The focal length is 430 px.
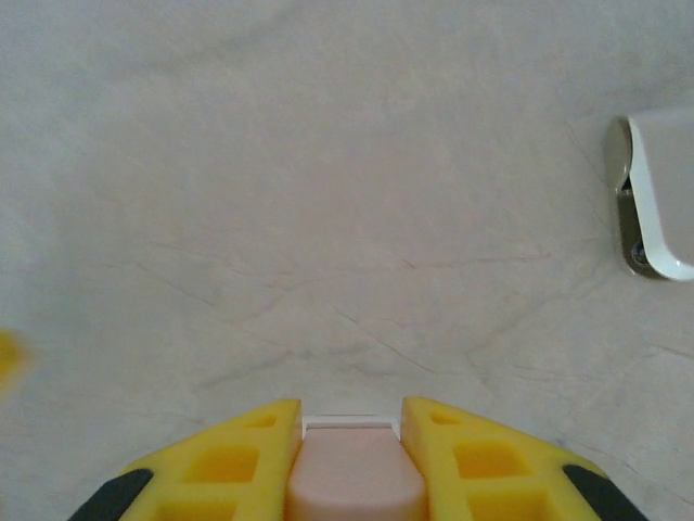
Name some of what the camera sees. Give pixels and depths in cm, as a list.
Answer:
- stapler (352, 478): 6.3 cm

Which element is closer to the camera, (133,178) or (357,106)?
(357,106)

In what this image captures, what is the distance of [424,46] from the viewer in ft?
0.677

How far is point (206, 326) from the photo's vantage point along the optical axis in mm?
239

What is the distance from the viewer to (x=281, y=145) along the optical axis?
22.8 centimetres

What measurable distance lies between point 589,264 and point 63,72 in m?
0.330

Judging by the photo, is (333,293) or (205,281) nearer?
(333,293)

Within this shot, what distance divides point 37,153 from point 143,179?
3.62 inches

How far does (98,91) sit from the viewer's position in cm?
26.8

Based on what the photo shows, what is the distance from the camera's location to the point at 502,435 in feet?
0.234

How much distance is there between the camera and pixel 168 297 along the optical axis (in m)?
0.248

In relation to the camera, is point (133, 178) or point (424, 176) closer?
point (424, 176)

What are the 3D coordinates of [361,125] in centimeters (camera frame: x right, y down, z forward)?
(1.0, -6.9, 21.5)

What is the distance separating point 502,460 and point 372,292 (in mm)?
143

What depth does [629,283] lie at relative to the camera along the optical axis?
178 mm

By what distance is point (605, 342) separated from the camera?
18.0cm

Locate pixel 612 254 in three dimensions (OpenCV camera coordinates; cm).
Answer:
(11.5, -0.3, 18.0)

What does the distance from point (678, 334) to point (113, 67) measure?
0.332m
